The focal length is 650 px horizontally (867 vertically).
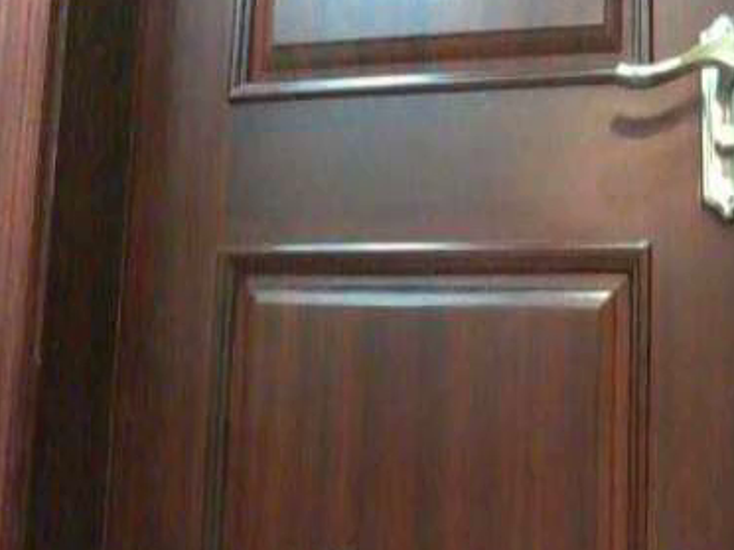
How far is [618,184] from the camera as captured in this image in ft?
1.94

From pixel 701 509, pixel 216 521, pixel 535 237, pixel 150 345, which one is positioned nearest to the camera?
pixel 701 509

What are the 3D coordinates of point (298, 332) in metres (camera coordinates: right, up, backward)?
(-0.067, -0.045, -0.678)

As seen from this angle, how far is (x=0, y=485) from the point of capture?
2.052 ft

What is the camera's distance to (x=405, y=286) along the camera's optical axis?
2.125ft

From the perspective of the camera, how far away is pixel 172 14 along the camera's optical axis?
78.9cm

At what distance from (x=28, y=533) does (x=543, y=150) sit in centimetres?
55.1

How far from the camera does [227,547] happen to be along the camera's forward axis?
0.67 m

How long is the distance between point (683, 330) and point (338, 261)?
1.125ft

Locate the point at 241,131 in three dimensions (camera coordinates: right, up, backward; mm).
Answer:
(-129, 114, -737)

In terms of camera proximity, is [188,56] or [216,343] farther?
[188,56]

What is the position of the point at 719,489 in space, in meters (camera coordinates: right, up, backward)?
(0.311, -0.142, -0.517)

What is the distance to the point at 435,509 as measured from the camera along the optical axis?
60.2 centimetres

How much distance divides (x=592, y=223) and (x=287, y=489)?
36.1cm

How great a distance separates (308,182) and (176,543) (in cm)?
31.1

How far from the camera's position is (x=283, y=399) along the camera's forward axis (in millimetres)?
672

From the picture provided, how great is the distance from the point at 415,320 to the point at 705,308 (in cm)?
27.5

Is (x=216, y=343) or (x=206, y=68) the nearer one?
(x=216, y=343)

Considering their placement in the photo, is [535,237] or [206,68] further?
[206,68]

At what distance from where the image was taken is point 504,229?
2.043 ft

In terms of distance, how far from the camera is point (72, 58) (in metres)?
0.71

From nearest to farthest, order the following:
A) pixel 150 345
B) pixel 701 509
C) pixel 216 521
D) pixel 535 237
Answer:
pixel 701 509, pixel 535 237, pixel 216 521, pixel 150 345

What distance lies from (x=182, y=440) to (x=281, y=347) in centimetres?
12.8
